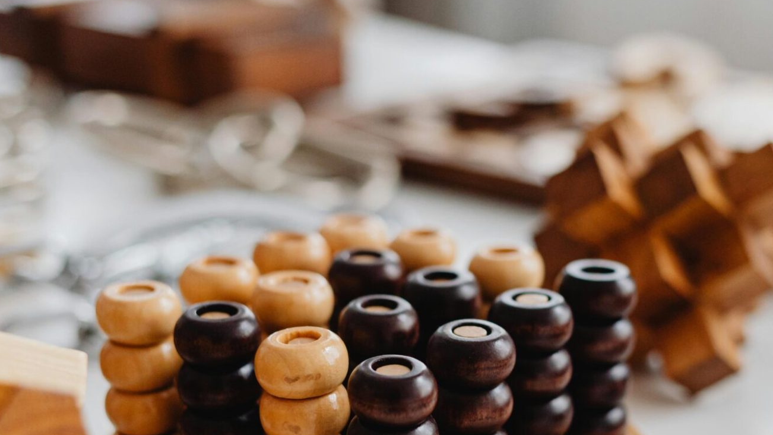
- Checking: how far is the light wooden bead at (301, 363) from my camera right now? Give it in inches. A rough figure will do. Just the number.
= 15
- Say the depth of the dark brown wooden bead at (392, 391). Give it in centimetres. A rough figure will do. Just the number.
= 37
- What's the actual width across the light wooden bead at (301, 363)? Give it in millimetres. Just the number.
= 21
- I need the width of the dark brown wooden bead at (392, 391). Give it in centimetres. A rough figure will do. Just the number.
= 2
